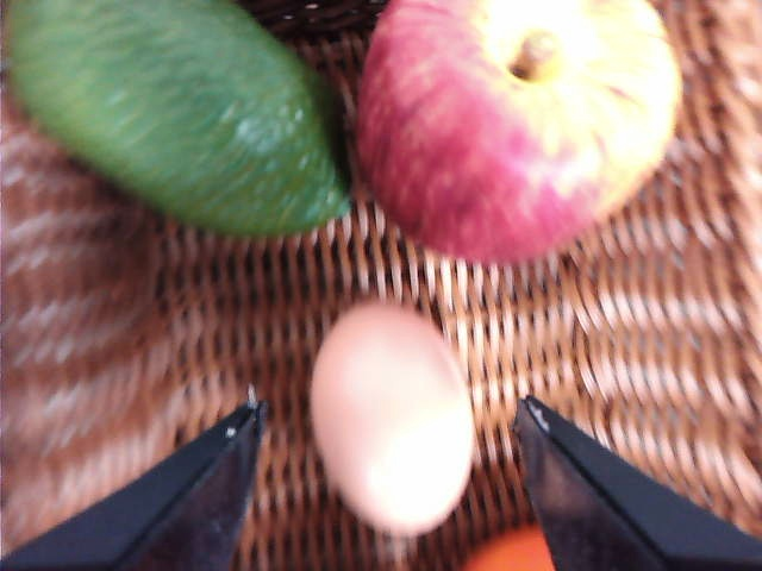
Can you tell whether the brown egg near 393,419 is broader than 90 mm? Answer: no
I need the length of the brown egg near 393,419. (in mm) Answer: 61
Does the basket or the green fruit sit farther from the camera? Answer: basket
